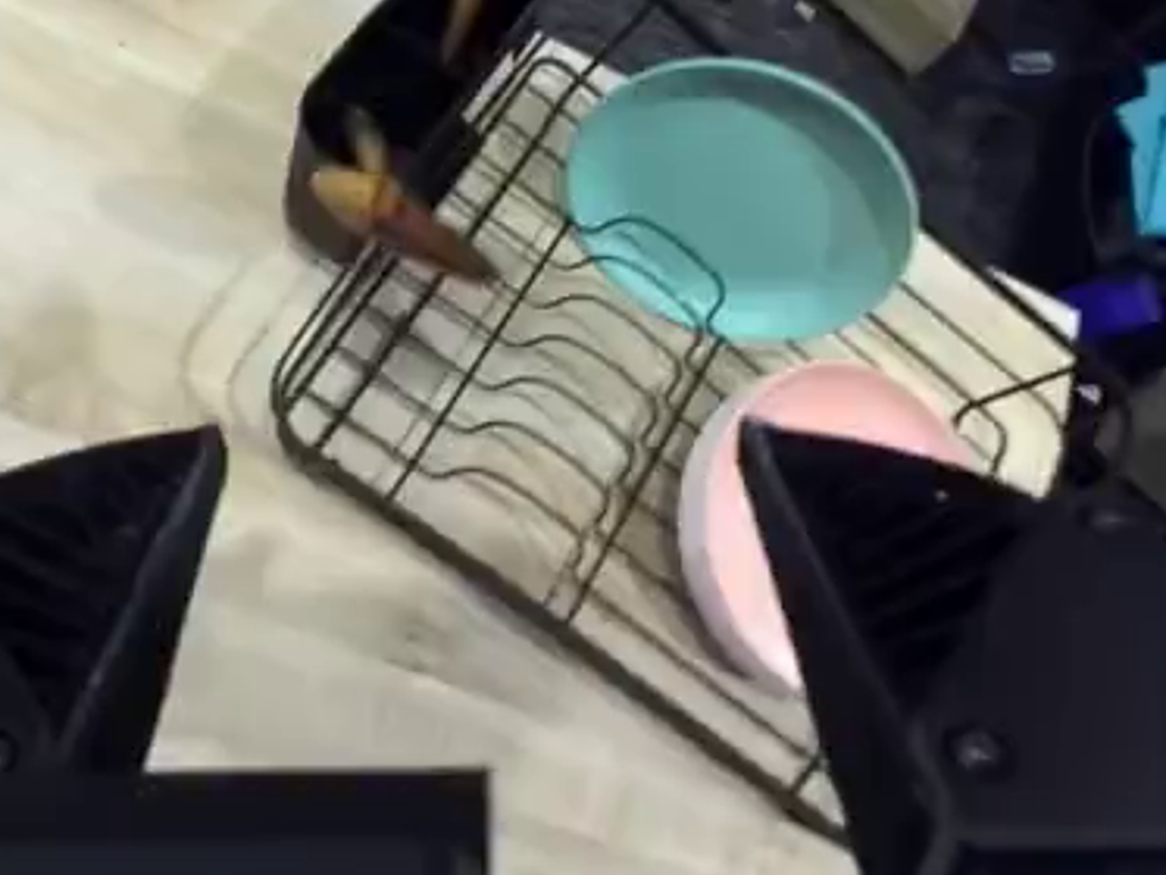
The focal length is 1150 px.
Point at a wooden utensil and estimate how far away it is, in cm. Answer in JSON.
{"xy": [364, 192], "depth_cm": 36.6}
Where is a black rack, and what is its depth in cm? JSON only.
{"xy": [495, 404], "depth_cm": 59.5}
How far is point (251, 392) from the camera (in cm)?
55.6
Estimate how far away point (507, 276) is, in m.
0.614
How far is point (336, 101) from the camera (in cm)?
49.8
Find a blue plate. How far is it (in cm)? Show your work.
Pixel: (739, 173)
Endpoints: (567, 200), (914, 200)
Size in pixels = 914 − 567 = 347 px
True size ≈ 17.1 cm
Depth = focal length × true size / size in pixels = 1150 × 17.1 / 347 = 56.7 cm
